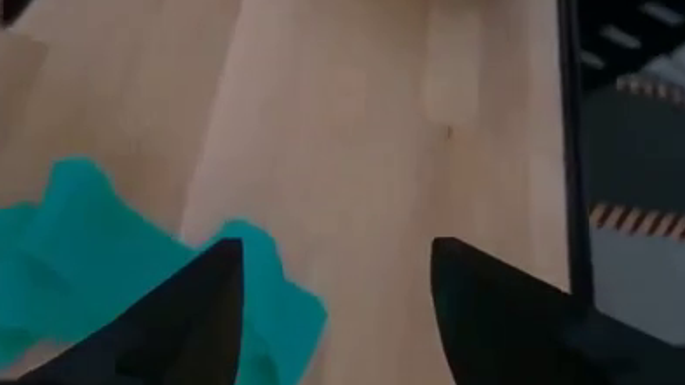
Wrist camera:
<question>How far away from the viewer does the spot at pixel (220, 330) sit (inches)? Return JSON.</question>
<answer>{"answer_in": 3.2}</answer>
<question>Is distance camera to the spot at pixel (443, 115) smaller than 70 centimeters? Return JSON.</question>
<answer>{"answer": true}</answer>
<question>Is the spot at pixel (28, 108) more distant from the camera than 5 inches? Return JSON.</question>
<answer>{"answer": true}</answer>
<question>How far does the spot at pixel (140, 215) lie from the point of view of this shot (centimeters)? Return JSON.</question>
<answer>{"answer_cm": 26.0}</answer>
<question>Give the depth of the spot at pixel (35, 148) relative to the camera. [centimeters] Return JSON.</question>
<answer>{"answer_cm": 24.7}</answer>
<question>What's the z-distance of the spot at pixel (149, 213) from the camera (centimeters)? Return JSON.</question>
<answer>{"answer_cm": 26.3}</answer>
